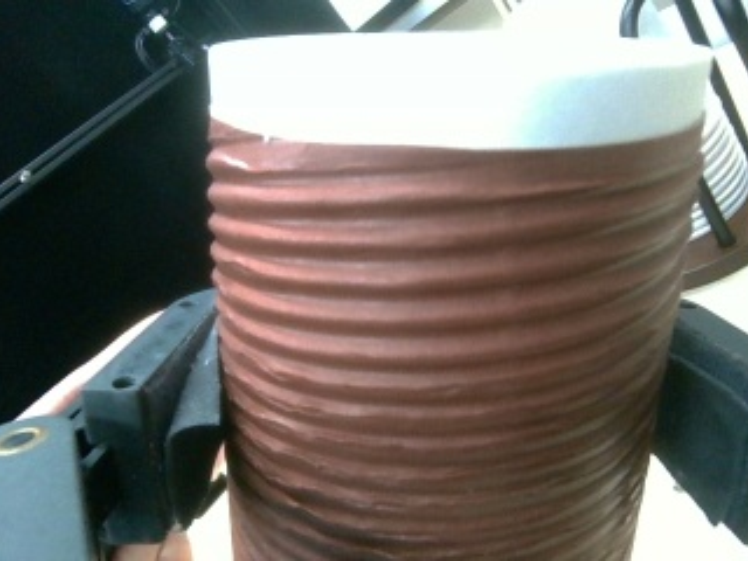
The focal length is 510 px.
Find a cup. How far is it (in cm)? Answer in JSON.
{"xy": [452, 328], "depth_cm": 5.4}
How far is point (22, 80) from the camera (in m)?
1.097
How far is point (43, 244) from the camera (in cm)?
110.4
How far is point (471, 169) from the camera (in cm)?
5.0
